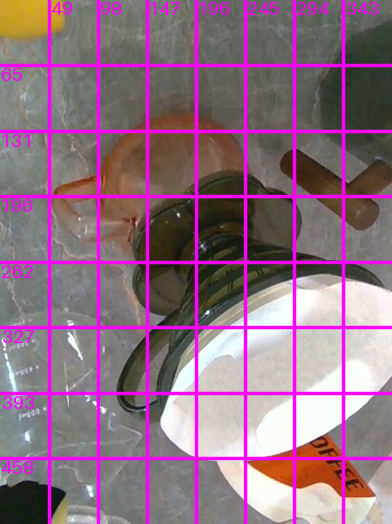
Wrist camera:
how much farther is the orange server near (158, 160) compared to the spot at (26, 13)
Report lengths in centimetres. 16.6 centimetres.
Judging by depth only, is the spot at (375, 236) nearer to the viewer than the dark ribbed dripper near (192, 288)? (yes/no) No.
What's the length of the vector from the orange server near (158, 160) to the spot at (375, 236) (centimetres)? 25.5 centimetres.
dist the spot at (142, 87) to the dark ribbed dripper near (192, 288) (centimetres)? 14.1 centimetres.
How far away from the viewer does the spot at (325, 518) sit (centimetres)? 50.2 centimetres.
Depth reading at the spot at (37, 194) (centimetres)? 28.5 centimetres.
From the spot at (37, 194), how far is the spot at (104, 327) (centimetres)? 13.4 centimetres.
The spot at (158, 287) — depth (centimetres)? 24.0 centimetres.
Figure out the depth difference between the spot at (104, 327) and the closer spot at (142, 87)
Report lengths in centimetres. 10.8 centimetres.
